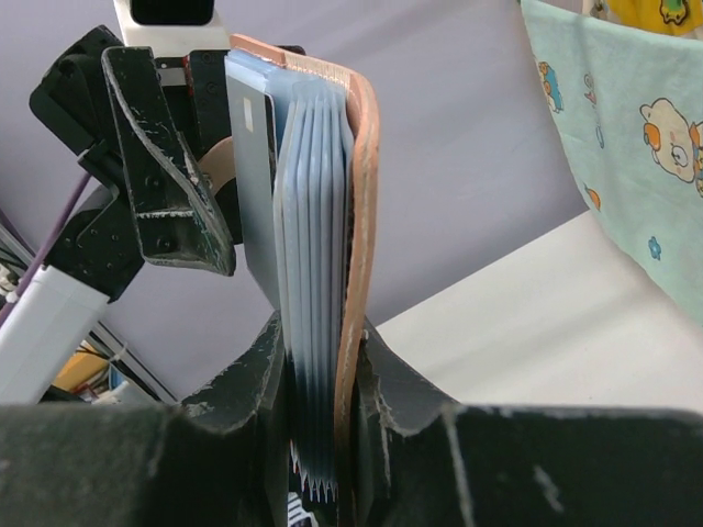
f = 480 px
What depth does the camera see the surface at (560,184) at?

About 31 inches from the camera.

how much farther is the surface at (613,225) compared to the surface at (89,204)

The surface at (613,225) sits 11 inches further back.

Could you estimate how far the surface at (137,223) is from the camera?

9 inches.

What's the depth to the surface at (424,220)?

30 inches.

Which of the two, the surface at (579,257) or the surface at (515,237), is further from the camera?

The surface at (515,237) is farther.

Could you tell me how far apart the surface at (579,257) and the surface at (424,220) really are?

It's about 9 inches.

